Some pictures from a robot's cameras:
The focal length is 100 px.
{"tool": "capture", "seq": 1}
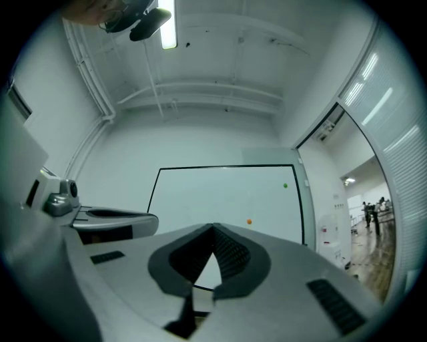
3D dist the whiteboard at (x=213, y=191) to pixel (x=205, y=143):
1.1 meters
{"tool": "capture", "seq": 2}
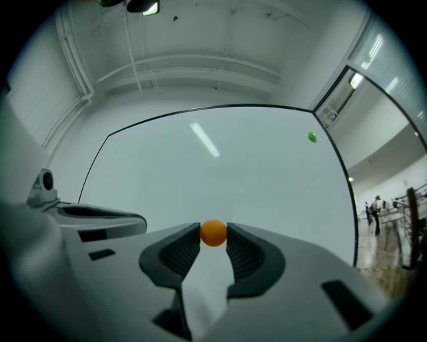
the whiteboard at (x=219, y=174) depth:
0.2 meters
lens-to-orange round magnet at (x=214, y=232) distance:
0.1 meters
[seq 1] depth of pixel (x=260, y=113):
2.1 meters
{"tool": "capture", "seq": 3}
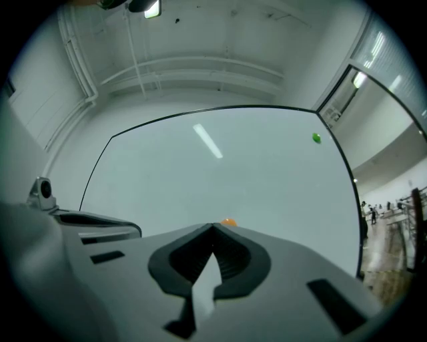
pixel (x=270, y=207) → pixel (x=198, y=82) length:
2.4 meters
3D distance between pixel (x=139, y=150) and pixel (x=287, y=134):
0.5 meters
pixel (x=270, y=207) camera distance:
0.2 meters
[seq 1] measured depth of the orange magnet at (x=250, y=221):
0.6 meters
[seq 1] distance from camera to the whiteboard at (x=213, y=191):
0.7 meters
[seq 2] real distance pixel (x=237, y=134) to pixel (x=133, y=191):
0.3 meters
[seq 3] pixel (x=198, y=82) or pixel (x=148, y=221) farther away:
pixel (x=198, y=82)
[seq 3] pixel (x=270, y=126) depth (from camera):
0.3 meters
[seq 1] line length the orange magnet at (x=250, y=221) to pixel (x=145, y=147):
1.9 meters
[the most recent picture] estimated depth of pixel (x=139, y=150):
0.3 meters
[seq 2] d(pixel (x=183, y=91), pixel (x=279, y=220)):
2.1 meters
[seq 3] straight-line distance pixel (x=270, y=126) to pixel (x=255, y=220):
0.3 meters
